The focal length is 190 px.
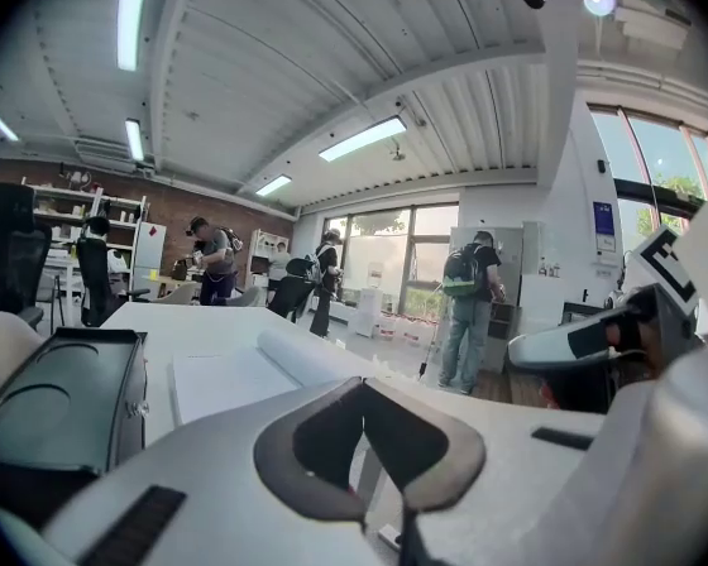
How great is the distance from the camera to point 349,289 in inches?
167.52

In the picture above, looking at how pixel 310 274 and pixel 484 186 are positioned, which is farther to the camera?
pixel 484 186

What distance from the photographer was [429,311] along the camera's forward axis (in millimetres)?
3177

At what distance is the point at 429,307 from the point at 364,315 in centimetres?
114.5

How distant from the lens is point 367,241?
4085mm

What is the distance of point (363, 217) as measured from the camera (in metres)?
4.21

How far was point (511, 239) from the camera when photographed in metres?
1.84

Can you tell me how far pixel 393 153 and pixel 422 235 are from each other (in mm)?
1674

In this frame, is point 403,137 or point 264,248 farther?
point 264,248

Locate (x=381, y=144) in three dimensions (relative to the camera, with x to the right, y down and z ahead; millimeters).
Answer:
(363, -1900, 2270)

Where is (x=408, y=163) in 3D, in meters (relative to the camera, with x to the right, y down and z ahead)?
(0.838, -1.847, 2.602)

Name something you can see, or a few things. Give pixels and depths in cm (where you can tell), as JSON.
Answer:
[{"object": "book", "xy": [249, 370], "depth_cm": 29.1}, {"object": "black bin", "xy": [51, 402]}]

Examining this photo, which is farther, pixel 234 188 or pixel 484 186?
pixel 234 188

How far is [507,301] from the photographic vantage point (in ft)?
5.98

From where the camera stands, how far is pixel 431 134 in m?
1.89

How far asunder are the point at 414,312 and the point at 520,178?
273.4 centimetres

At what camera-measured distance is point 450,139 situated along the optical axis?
6.217 feet

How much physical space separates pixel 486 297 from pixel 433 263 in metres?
1.91
